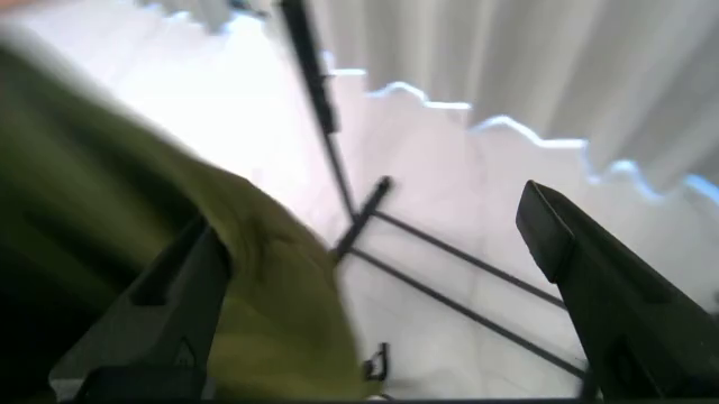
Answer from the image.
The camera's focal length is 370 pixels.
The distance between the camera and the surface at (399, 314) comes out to 0.994 meters.
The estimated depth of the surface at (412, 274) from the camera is 1.042 meters.
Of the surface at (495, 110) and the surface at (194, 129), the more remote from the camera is the surface at (194, 129).
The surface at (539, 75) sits 1.046 meters from the camera.
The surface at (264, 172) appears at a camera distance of 1.298 meters.
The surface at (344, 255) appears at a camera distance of 1.087 meters.
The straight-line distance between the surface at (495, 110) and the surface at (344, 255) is 0.700 meters.
